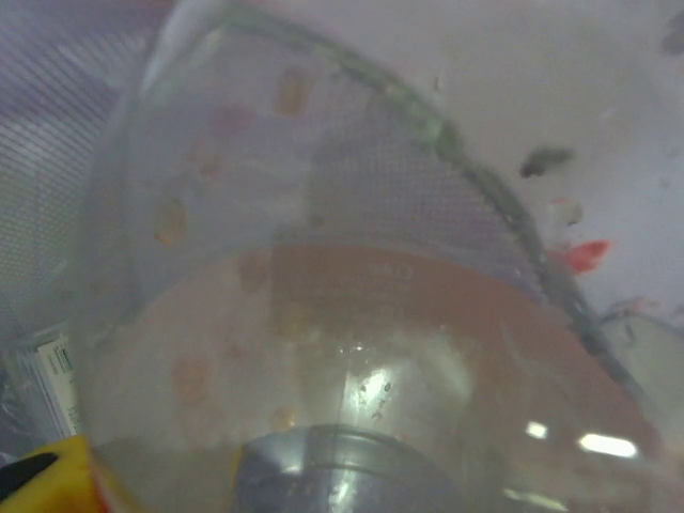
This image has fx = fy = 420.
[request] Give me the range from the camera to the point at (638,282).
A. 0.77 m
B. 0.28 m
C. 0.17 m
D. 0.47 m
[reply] D
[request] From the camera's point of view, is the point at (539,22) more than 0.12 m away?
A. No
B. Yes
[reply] B
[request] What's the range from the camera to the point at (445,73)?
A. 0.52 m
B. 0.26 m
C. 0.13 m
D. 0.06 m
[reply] B
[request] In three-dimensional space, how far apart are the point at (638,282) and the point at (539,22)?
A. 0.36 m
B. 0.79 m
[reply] A
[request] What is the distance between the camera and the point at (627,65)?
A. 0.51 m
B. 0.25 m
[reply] B
